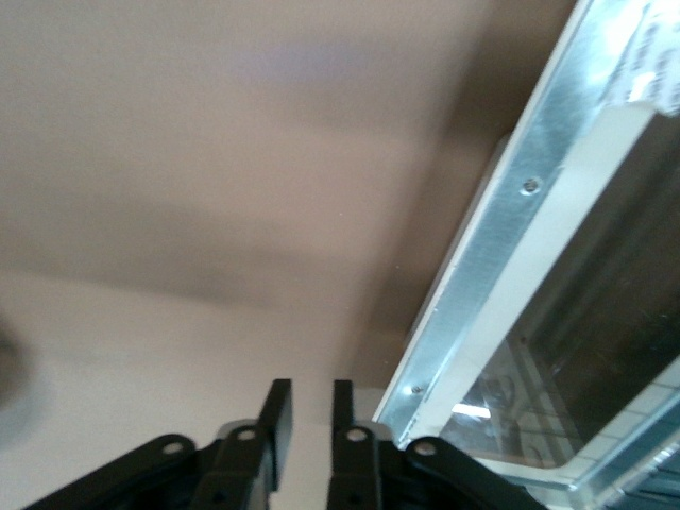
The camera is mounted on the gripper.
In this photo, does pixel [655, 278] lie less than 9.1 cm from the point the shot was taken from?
Nope.
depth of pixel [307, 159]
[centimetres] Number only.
18.5
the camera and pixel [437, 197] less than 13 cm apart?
Nope.
